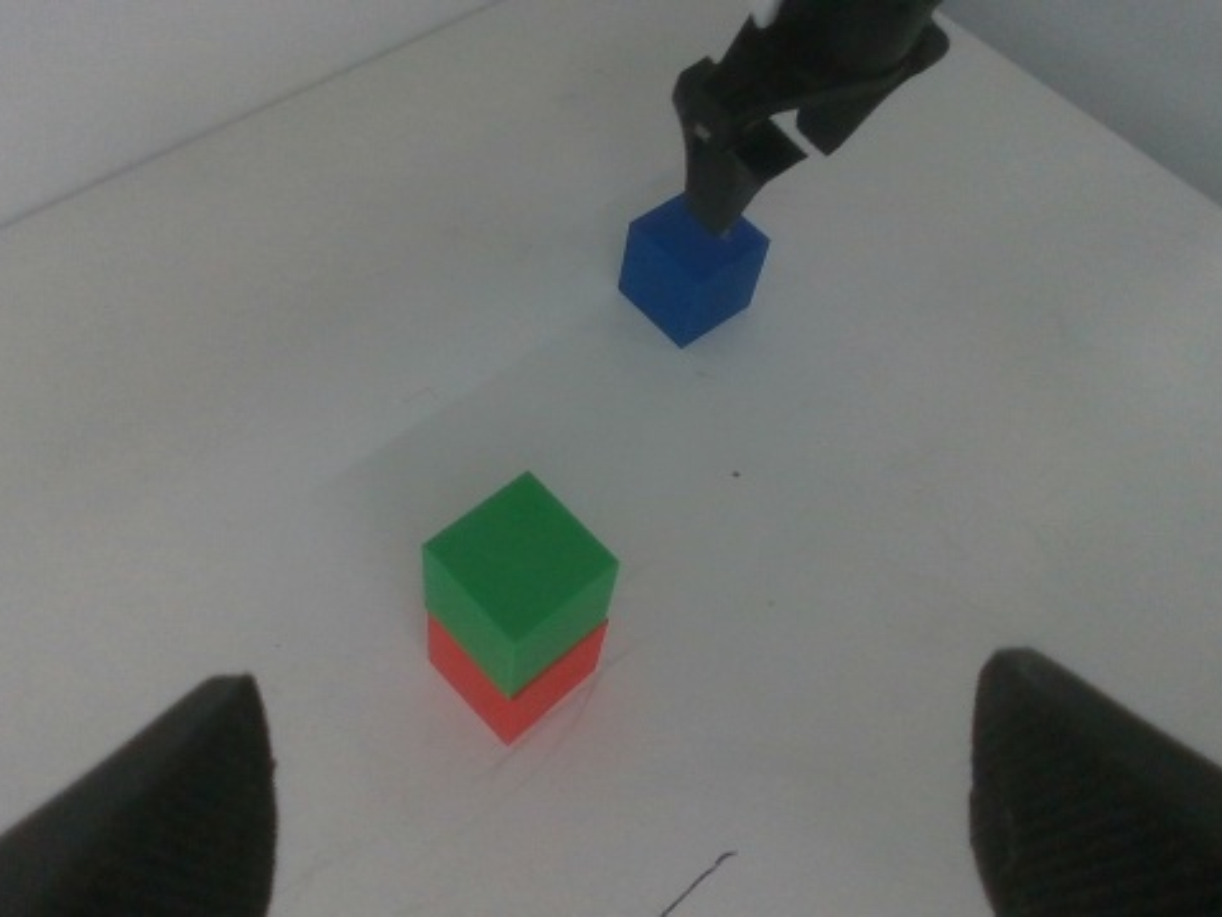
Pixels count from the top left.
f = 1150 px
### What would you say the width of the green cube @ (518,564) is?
It's about 6.2 cm across.

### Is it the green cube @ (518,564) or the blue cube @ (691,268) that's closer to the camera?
The green cube is in front.

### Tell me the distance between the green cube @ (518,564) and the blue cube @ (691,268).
Roughly 22.4 cm in a straight line.

